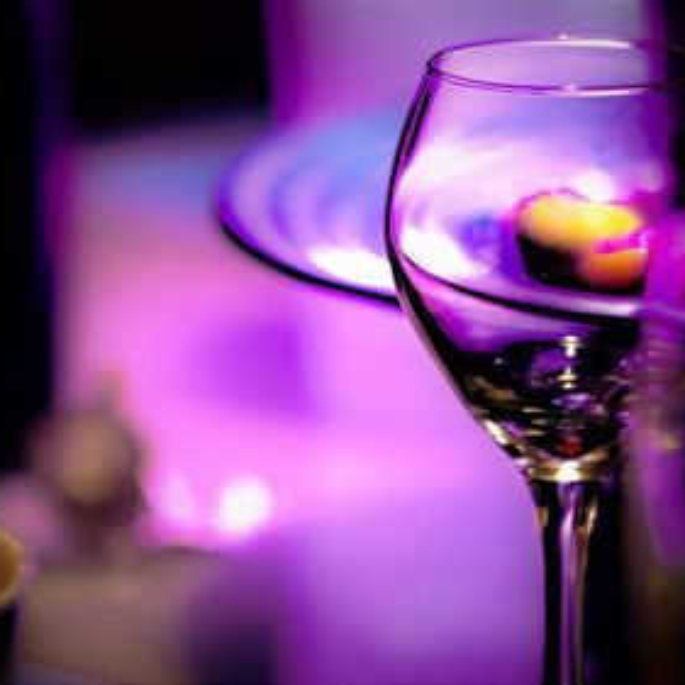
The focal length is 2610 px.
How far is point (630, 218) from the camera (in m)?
0.587
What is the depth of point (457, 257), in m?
0.603
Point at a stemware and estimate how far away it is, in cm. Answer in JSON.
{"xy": [561, 257], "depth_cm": 59.6}
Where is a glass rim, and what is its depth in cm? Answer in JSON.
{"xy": [571, 88], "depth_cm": 58.9}
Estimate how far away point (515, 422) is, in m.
0.608
